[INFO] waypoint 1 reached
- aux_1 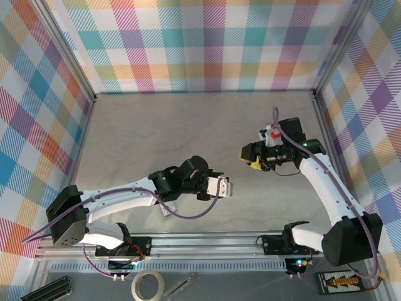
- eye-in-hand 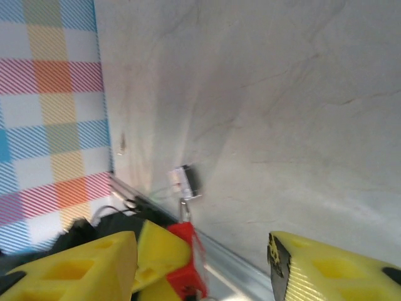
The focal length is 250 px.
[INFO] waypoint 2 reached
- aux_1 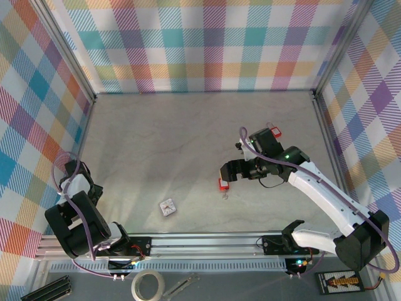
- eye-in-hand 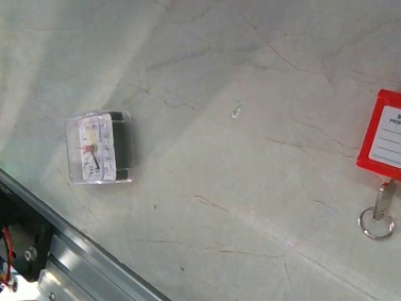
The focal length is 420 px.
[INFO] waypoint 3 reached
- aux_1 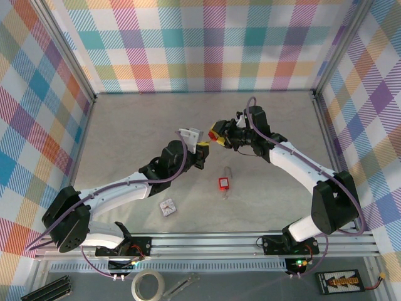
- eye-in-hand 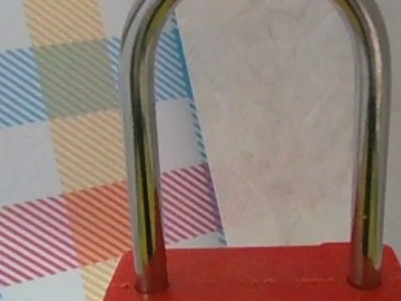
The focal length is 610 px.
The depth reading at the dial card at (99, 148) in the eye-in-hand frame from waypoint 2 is 35 cm.
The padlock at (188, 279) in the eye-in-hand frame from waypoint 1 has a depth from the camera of 17 cm.
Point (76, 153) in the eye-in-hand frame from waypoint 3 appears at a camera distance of 73 cm.
